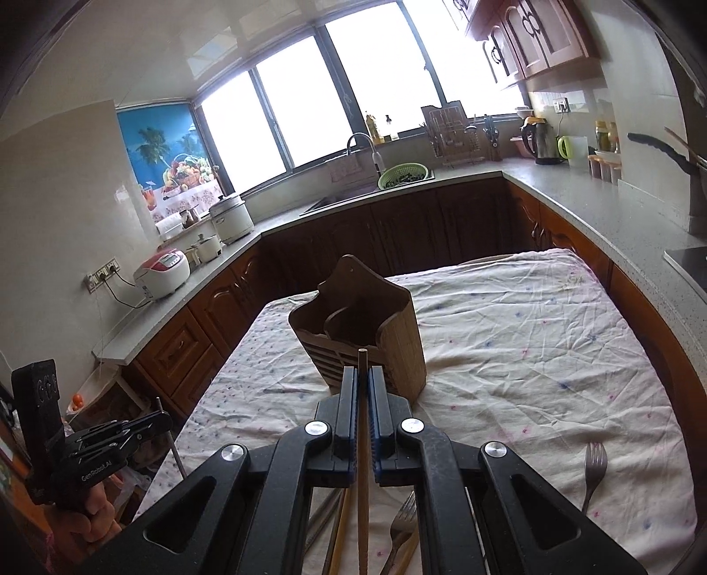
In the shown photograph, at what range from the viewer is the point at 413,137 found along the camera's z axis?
154.4 centimetres

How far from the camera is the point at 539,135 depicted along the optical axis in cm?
95.0

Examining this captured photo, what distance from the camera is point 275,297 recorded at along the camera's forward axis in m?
1.673

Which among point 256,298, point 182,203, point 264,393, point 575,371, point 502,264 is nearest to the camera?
point 575,371

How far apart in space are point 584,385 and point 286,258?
5.412 feet

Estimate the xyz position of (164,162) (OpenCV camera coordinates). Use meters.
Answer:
(-1.533, -1.115, 1.517)

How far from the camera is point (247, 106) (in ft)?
5.763

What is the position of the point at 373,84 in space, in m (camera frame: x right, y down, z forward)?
(0.106, -1.618, 1.532)

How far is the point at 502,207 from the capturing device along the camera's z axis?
1.169m

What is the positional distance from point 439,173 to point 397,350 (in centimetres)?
139.8

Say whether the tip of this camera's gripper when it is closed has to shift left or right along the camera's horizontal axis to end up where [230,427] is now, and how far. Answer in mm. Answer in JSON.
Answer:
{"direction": "left", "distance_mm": 215}

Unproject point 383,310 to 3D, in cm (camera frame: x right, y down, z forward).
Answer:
(2.8, 0.8, 32.0)

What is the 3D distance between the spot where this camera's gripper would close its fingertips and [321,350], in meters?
0.220

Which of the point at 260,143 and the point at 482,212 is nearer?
the point at 482,212

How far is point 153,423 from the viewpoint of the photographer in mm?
173

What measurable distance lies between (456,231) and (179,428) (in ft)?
5.551

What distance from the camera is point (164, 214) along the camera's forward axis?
1.556m

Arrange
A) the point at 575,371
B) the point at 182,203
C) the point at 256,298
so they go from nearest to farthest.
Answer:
the point at 575,371
the point at 256,298
the point at 182,203

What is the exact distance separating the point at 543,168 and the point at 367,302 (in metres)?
1.239

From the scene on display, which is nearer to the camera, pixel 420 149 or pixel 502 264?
pixel 502 264

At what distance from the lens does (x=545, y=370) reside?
0.940ft

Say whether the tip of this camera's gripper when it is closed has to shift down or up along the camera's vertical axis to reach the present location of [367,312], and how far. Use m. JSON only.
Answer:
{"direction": "up", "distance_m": 0.026}

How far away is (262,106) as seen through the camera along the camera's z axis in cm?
173.8

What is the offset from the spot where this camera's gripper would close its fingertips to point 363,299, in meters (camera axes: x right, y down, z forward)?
(0.005, -0.041, 0.201)

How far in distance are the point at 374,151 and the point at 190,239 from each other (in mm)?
1406

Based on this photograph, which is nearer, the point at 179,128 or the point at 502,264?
the point at 502,264

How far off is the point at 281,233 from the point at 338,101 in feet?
3.834
